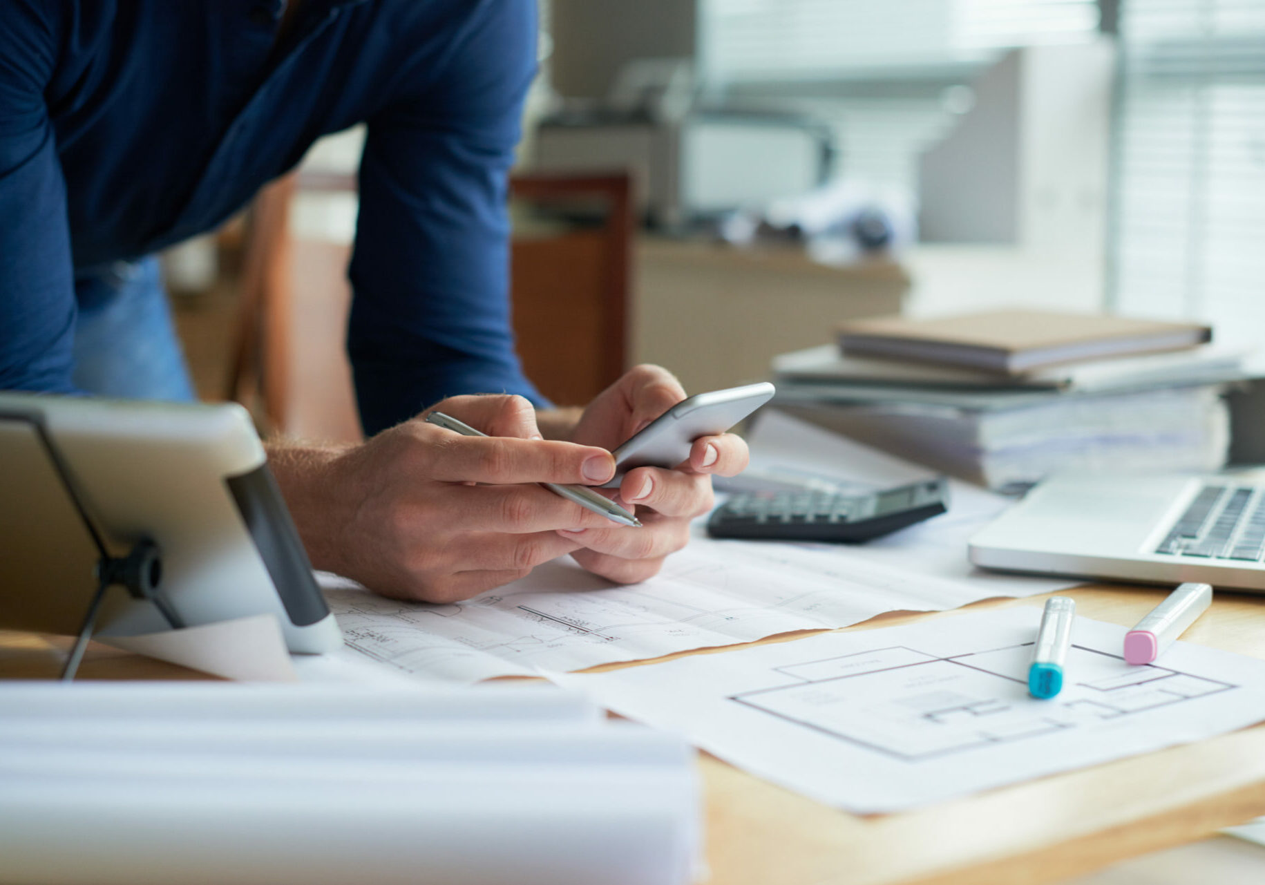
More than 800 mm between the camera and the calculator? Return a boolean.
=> true
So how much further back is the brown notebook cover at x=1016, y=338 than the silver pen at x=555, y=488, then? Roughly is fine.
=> 446 mm
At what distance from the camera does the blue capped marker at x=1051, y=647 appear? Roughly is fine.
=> 955 mm
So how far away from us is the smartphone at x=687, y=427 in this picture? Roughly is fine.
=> 1048 mm
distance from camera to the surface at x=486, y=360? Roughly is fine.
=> 1511 mm
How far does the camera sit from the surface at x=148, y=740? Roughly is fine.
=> 786 mm
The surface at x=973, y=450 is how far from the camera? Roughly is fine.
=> 1398 mm
